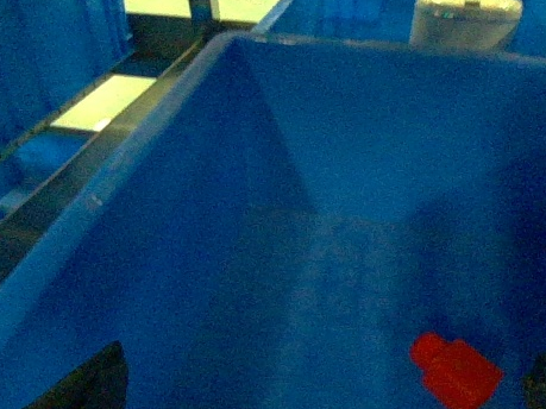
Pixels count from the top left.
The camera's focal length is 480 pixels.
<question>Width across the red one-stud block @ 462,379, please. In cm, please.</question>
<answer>About 4.1 centimetres</answer>
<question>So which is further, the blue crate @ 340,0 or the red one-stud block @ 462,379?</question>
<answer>The blue crate</answer>
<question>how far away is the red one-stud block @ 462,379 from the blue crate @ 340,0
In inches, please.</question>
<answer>About 25.1 inches</answer>
